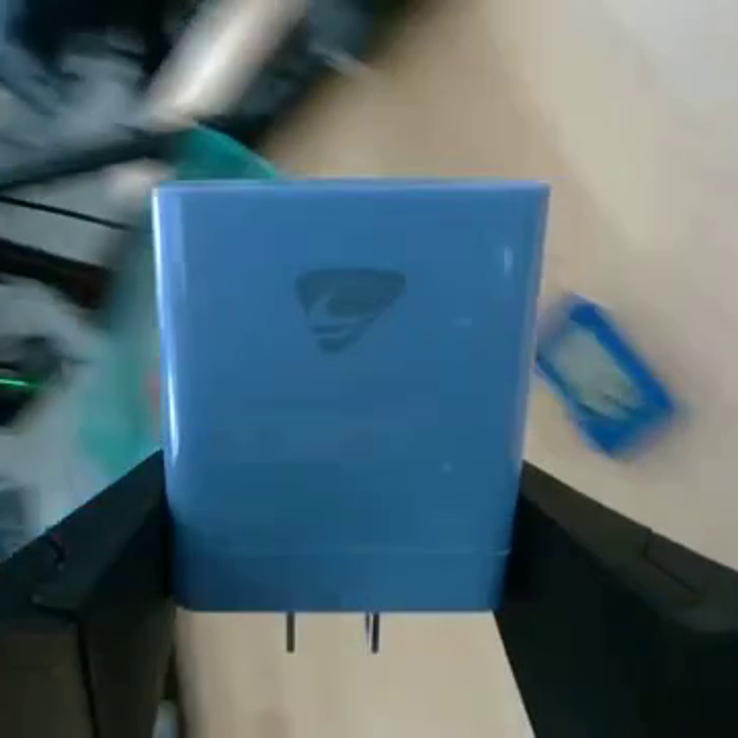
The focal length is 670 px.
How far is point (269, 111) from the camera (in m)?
0.491
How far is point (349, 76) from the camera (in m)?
0.454
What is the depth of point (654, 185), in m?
0.284
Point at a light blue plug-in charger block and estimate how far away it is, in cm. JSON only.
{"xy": [349, 288], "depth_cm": 7.6}
